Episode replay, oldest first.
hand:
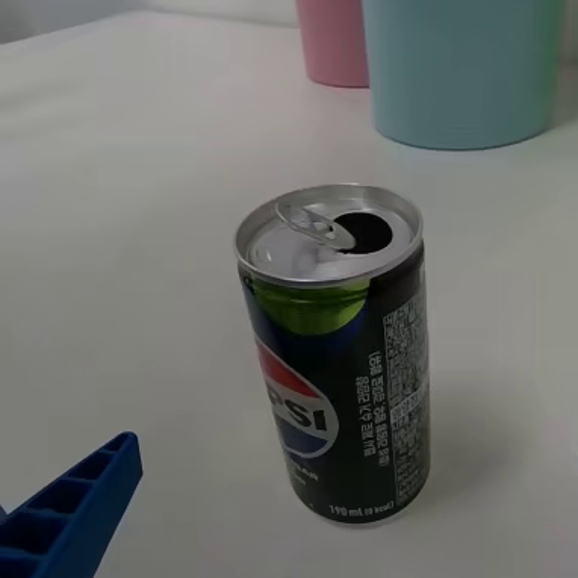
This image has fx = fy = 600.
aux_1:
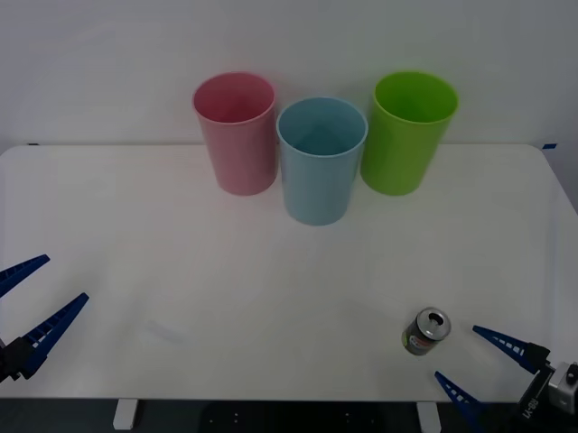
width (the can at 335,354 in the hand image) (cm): 5.0
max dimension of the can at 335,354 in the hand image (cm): 11.0
